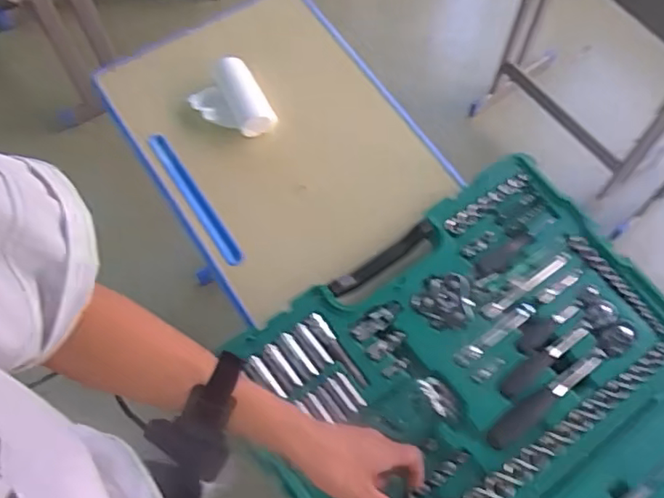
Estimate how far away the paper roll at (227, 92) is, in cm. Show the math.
Edge pixels: (215, 66), (276, 126)
Real size: about 13.5 cm
Size in the image = sqrt((276 - 215)^2 + (126 - 66)^2) = 86 px
Focal length: about 580 px
Distance = focal length * real size / size in the image = 580 * 13.5 / 86 = 91.0 cm
